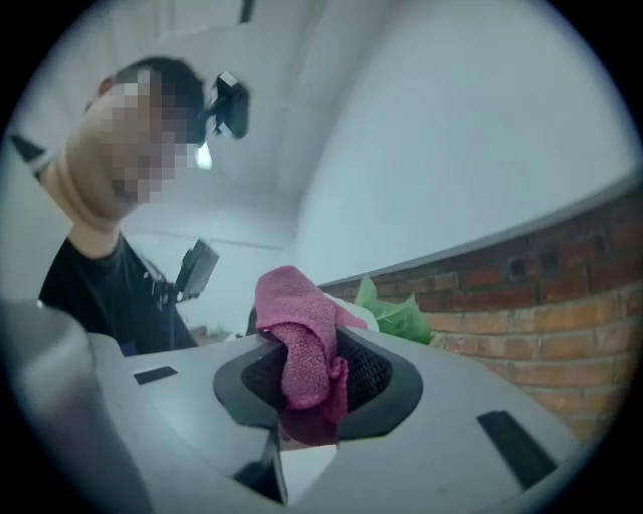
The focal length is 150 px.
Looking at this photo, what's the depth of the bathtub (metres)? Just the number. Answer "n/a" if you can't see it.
n/a
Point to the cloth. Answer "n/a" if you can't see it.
(x=298, y=341)
